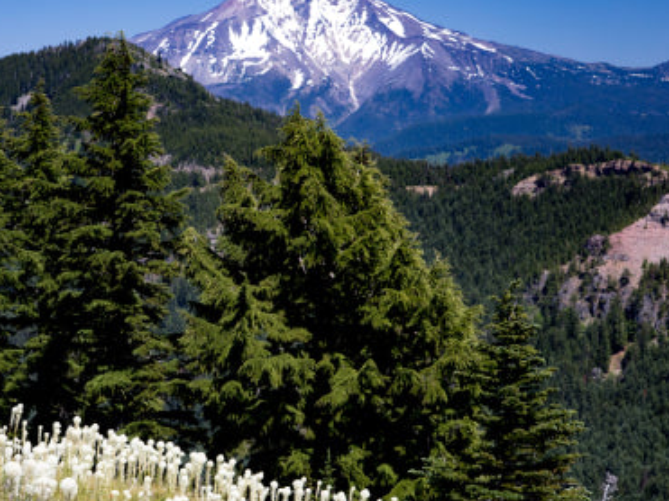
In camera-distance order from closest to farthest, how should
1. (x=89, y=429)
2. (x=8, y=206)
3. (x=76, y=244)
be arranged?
1. (x=89, y=429)
2. (x=76, y=244)
3. (x=8, y=206)

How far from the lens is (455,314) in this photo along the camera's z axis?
55.8 ft

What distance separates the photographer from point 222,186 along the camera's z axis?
18.6 m

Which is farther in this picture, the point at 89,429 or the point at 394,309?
the point at 394,309

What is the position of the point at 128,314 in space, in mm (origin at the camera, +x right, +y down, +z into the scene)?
(-5792, 1806, 18320)

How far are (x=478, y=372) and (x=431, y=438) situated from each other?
7.16 ft

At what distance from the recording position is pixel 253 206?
17377 mm

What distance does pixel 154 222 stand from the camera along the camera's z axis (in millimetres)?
19275

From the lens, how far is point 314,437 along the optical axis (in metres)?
16.3

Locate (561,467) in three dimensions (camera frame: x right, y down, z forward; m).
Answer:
(5.82, 5.59, 17.28)

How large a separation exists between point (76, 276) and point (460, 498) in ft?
39.2

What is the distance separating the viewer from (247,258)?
17.9 m

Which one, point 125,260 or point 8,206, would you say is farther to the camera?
point 8,206

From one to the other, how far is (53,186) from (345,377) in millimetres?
10929

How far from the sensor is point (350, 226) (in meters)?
16.7

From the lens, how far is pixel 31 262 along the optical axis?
20762 millimetres

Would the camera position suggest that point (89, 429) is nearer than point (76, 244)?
Yes

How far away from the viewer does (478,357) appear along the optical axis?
56.1 feet

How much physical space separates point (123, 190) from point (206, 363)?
21.0ft

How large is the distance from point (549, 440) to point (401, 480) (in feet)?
14.0

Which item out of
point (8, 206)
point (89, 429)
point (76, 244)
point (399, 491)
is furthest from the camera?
point (8, 206)

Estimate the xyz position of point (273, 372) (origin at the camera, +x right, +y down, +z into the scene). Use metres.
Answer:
(-1.39, 2.76, 14.87)

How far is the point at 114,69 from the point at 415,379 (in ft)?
42.4
